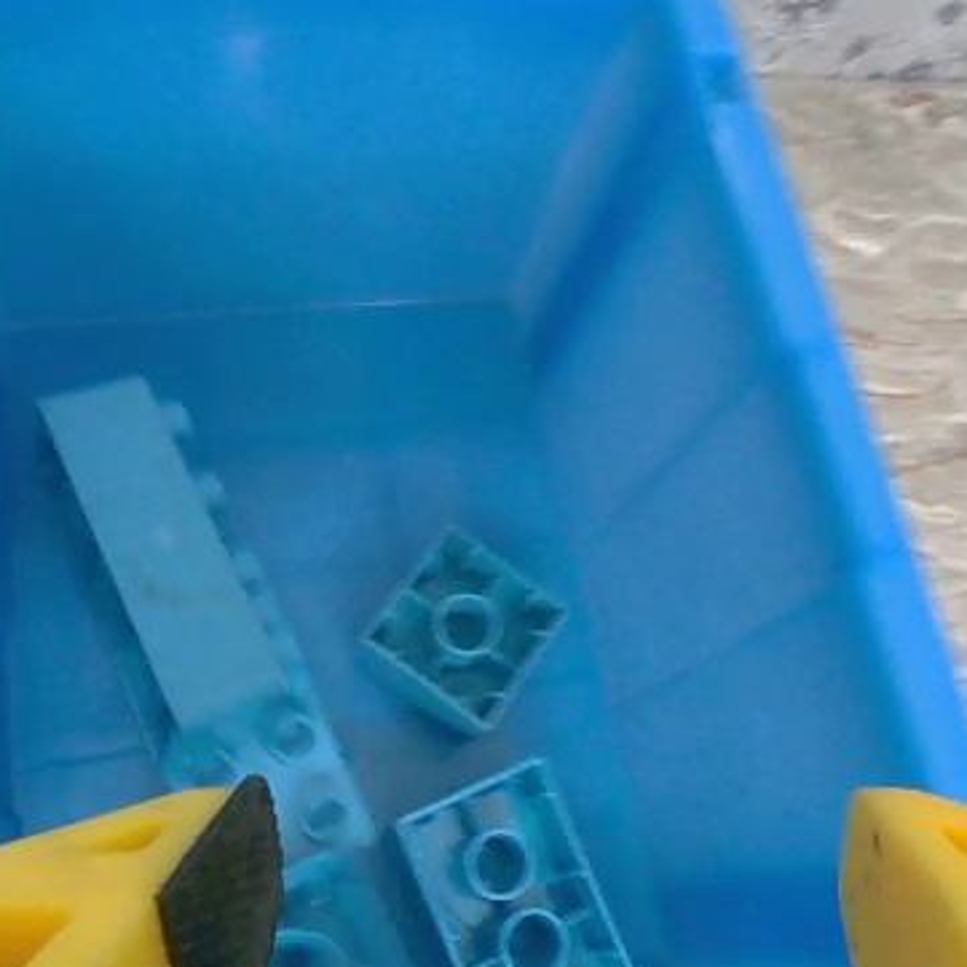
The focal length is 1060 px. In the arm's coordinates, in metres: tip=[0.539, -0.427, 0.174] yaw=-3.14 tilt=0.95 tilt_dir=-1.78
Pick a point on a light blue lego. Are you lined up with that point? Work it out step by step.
Light blue lego: pixel (499, 863)
Going straight down, the gripper lands at: (374, 919)
Gap right in the image ~ 0.023 m
Gap up in the image ~ 0.010 m
Image right, in the arm's axes = (cos(yaw), sin(yaw)) = (cos(-3.14), sin(-3.14)) = (-1.000, -0.002)
Image up, in the arm's axes = (-sin(yaw), cos(yaw)) = (0.002, -1.000)
Move = gap right * image right + gap up * image up = 0.023 * (-1.000, -0.002) + 0.010 * (0.002, -1.000) = (-0.023, -0.010) m
New position = tip + move = (0.539, -0.427) + (-0.023, -0.010) = (0.516, -0.437) m
Distance to move = sqrt((-0.023)**2 + (-0.010)**2) = 0.025 m
Lined up (within 0.02 m)? 0.025 >= 0.02, so no
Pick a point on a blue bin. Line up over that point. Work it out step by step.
Blue bin: pixel (413, 194)
Going straight down, the gripper lands at: (374, 919)
Gap right in the image ~ -0.007 m (measured parallel to the ground, though from here the point appears right of the landing spot)
Gap up in the image ~ 0.146 m
Image right, in the arm's axes = (cos(yaw), sin(yaw)) = (cos(-3.14), sin(-3.14)) = (-1.000, -0.002)
Image up, in the arm's axes = (-sin(yaw), cos(yaw)) = (0.002, -1.000)
Move = gap right * image right + gap up * image up = -0.007 * (-1.000, -0.002) + 0.146 * (0.002, -1.000) = (0.007, -0.146) m
New position = tip + move = (0.539, -0.427) + (0.007, -0.146) = (0.546, -0.573) m
Distance to move = sqrt(0.007**2 + (-0.146)**2) = 0.146 m
Lined up before the move (within 0.02 m)? 0.146 >= 0.02, so no
